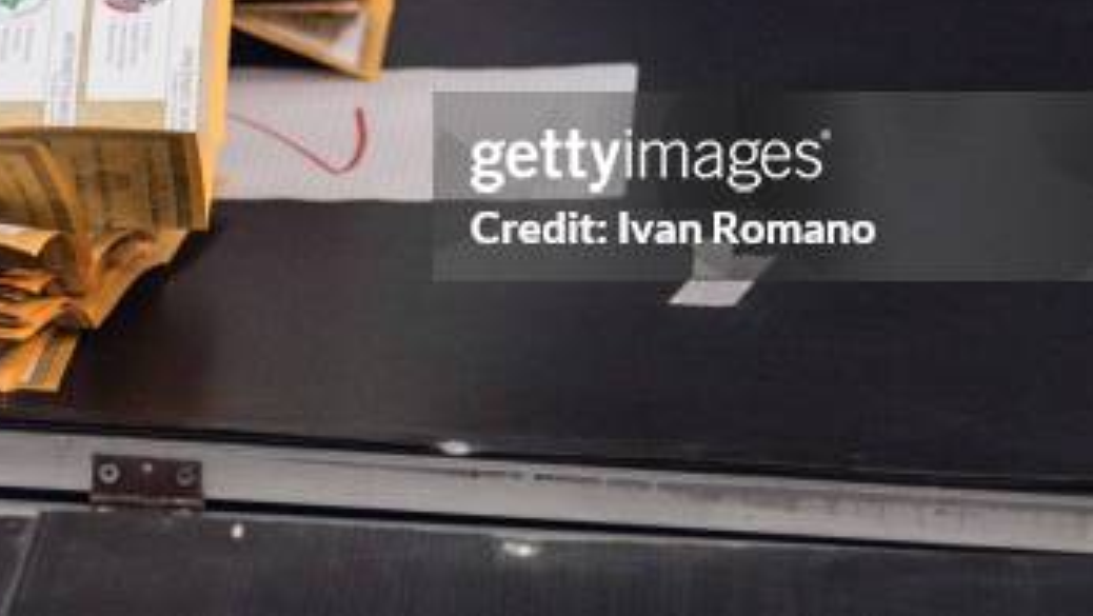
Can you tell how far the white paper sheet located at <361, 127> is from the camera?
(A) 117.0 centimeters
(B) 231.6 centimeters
B
